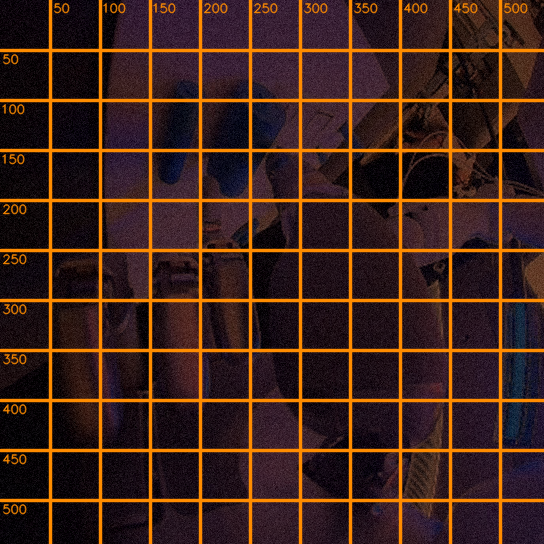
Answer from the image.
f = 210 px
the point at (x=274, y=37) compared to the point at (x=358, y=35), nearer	point at (x=274, y=37)
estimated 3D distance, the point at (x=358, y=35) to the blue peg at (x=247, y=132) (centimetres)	12
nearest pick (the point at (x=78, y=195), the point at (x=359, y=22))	point at (x=78, y=195)
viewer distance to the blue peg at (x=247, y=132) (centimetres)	10
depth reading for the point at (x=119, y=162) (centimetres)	9
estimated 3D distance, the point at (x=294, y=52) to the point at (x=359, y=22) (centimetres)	7
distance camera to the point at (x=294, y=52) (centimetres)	10
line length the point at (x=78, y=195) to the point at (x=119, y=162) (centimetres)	3
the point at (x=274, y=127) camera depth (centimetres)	10
